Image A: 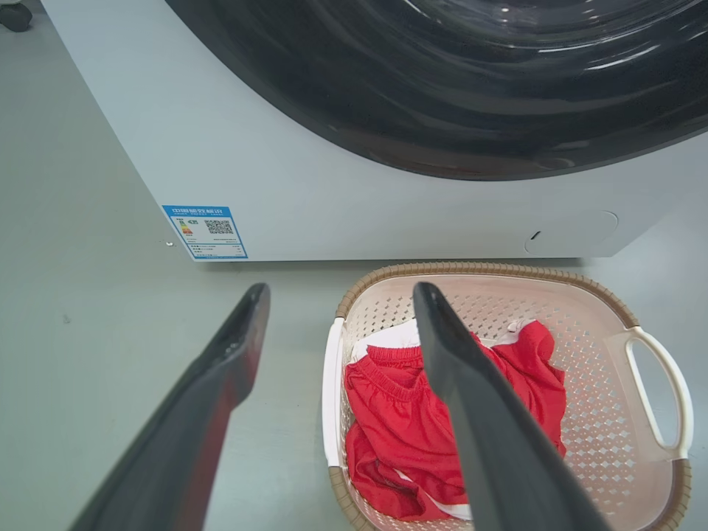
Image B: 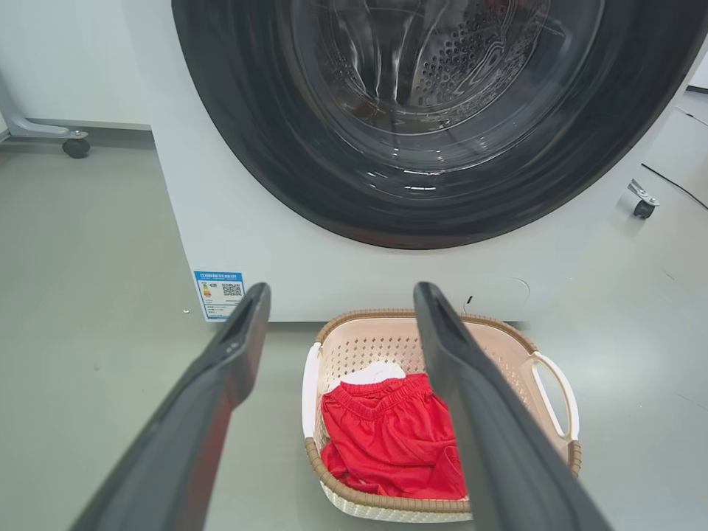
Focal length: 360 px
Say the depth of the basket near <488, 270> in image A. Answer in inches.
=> about 14.0 inches
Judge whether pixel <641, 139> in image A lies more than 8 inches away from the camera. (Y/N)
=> Y
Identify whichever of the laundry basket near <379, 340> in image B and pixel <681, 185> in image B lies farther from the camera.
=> pixel <681, 185> in image B
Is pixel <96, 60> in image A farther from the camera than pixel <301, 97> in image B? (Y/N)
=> N
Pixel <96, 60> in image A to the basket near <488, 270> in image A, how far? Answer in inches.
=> about 14.4 inches
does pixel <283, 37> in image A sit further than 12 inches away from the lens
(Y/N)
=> N
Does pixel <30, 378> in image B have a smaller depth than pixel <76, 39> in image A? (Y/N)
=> N
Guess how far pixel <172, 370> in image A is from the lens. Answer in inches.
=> about 16.6 inches
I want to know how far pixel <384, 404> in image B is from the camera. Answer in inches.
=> about 18.9 inches
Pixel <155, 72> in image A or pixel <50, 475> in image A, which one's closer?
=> pixel <155, 72> in image A
